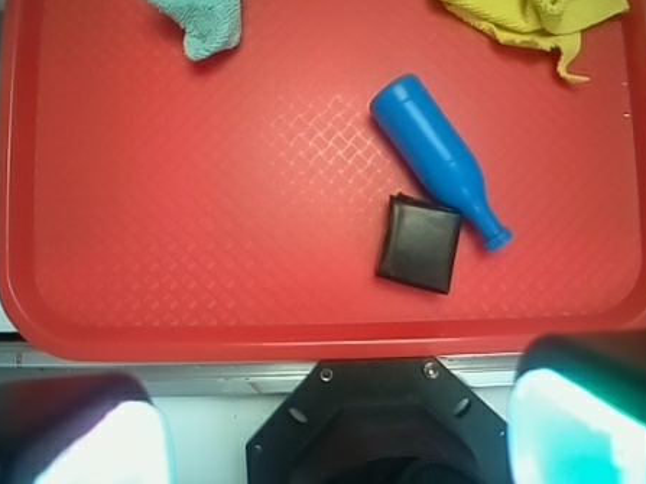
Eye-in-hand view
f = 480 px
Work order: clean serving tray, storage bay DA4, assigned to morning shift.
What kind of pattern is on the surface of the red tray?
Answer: A woven, basket-like texture
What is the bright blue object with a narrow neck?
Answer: A toy-like bottle
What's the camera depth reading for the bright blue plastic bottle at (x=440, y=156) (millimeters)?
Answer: Approximately 262 mm
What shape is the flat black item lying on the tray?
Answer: It is roughly square.
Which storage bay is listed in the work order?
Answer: The work order lists storage bay DA4.
